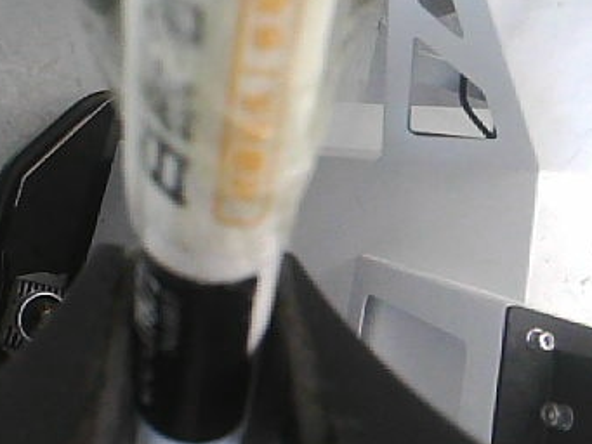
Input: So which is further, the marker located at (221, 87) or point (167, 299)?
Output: point (167, 299)
